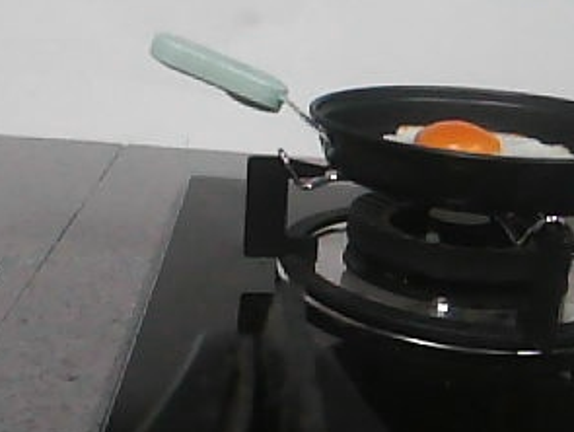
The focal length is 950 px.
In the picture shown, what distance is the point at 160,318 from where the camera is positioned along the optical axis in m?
0.422

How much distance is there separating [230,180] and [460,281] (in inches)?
10.36

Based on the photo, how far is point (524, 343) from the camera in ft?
1.313

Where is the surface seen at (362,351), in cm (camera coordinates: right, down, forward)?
(3.2, 5.6, 40.2)

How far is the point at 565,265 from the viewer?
0.379 meters

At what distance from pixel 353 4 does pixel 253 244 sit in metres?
0.316

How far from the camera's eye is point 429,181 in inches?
15.39

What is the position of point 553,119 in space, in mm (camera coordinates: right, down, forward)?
(141, -51, 506)

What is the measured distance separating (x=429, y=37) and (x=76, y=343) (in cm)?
42.4

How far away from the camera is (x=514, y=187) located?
1.246 feet

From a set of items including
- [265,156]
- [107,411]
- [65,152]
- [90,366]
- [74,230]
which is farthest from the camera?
[65,152]

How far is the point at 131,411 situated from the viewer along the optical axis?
0.342 m

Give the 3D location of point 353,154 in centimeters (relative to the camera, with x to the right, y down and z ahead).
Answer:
(2.9, -2.7, 41.6)

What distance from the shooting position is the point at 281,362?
0.113 meters

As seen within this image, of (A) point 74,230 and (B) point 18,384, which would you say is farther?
(A) point 74,230

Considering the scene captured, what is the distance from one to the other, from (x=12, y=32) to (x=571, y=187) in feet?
1.585

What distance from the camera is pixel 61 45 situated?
72.3 cm

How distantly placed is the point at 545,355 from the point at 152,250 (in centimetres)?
21.5

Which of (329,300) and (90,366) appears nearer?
(90,366)

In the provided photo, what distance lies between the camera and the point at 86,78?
73.2 cm

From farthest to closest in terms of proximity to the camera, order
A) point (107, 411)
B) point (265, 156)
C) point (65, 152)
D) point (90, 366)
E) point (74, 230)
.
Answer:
point (65, 152) → point (74, 230) → point (265, 156) → point (90, 366) → point (107, 411)

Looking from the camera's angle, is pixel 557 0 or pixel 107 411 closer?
pixel 107 411
